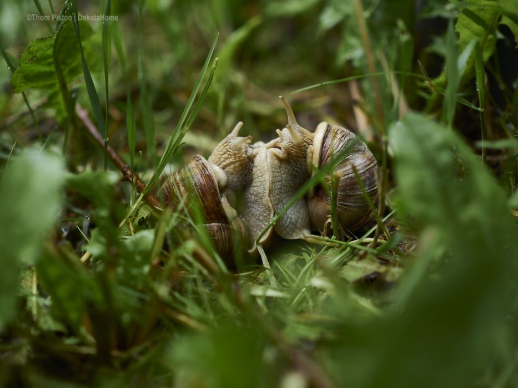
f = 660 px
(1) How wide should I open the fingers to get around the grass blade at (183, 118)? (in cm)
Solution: About 0.5cm across.
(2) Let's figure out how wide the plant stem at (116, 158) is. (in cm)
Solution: 0.4cm or so.
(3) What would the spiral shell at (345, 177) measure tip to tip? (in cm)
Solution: Around 4.0cm, longest side.
